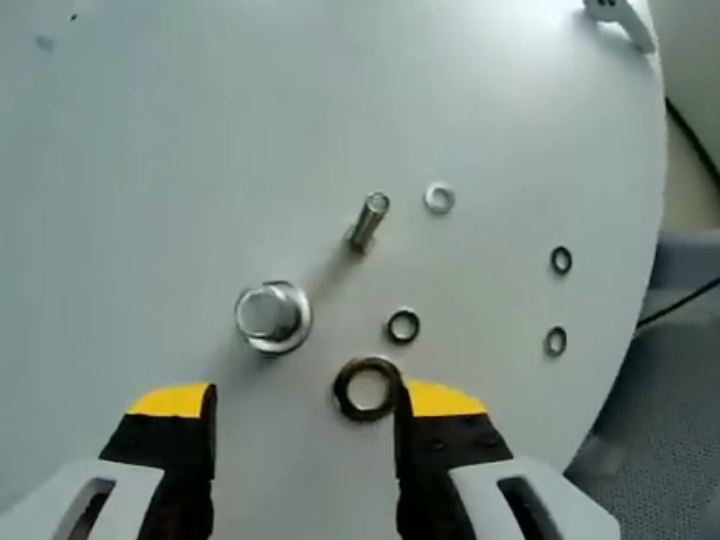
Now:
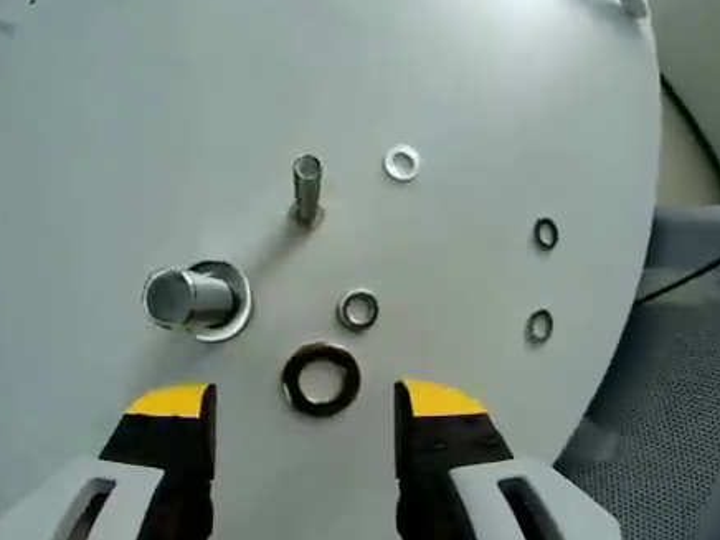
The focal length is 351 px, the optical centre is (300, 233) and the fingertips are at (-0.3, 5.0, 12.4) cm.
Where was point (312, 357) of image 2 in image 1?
[360, 368]
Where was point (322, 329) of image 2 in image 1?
[370, 343]
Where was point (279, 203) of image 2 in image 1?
[334, 231]
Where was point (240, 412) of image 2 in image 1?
[289, 418]
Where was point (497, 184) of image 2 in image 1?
[520, 216]
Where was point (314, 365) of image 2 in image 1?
[362, 375]
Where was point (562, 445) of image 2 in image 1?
[571, 453]
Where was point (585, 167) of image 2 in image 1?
[596, 199]
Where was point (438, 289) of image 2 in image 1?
[469, 309]
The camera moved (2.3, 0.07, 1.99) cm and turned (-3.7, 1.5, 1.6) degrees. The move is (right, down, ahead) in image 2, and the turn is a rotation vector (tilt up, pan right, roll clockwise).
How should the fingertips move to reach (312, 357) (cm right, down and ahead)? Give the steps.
In image 1: (360, 368)
Lens distortion: too large to triangulate
Depth by eye ≈ 15.5 cm
Right of the camera ≈ 0.6 cm
Down from the camera ≈ 5.7 cm
From the fingertips = (right, down, depth) - fingertips = (0.6, 5.7, 15.5) - (-0.3, 5.0, 12.4) = (0.9, 0.7, 3.1) cm
Would closing now pinch that exact spot? no
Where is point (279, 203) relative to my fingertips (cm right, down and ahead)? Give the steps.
In image 1: (334, 231)
Lens distortion: small
Corrected for the turn = (334, 231) rotated by (3.7, -1.5, -1.6) degrees = (324, 208)
Parallax in x = 324 - 279 = 45 px
Pixels from centre = 324 - 300 = 24 px
Depth = (focal length × move right - pixels from centre × move ahead) / parallax = (351 × 2.3 - 24 × 1.99) / 45 = (807.3 - 47.76) / 45 = 759.54 / 45 = 16.9 cm
Right of the camera = (x - centre x) × depth / focal length = (279 - 300) × 16.9 / 351 = -1.0 cm
Down from the camera = (y - centre y) × depth / focal length = (203 - 233) × 16.9 / 351 = -1.4 cm
From the fingertips = (right, down, depth) - fingertips = (-1.0, -1.4, 16.9) - (-0.3, 5.0, 12.4) = (-0.7, -6.4, 4.5) cm
Would closing now pinch that exact spot? no
